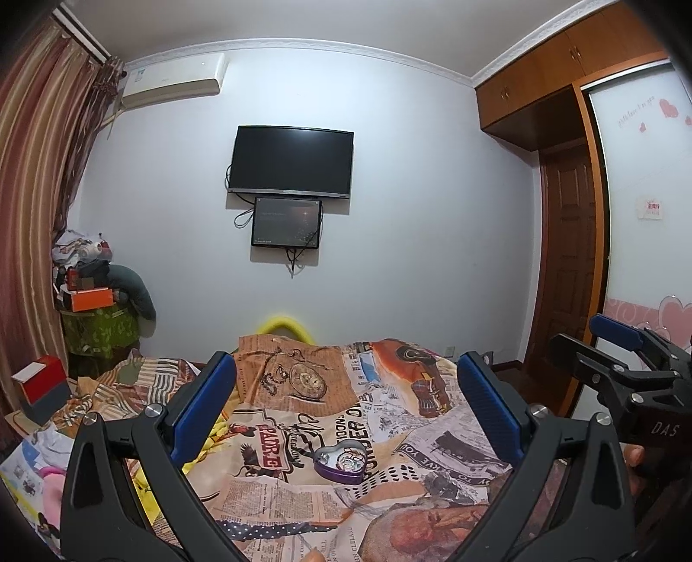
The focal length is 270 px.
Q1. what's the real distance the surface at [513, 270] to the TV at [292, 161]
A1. 1.88 m.

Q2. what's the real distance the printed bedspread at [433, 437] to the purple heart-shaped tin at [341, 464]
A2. 0.20 m.

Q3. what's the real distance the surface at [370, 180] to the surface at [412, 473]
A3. 1.58 m.

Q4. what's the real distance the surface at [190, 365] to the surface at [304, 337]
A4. 0.78 m.

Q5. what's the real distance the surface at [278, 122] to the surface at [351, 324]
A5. 1.40 m.

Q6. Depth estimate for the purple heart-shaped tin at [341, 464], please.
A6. 0.40 m.

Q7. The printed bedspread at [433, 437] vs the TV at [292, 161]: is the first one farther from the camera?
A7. No.

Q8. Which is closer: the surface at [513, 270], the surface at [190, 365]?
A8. The surface at [190, 365].

